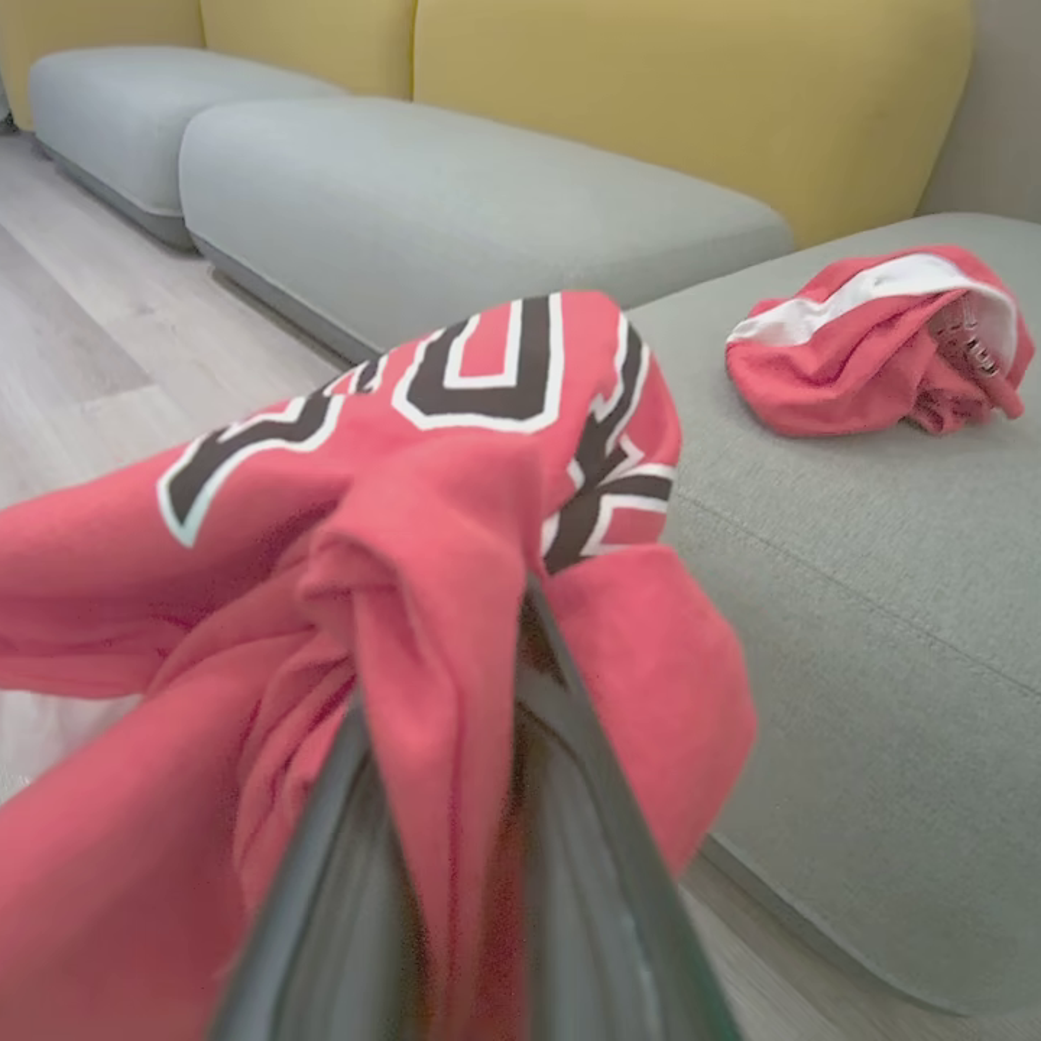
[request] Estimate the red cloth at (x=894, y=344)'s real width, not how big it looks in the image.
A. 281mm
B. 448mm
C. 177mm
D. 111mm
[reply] D.
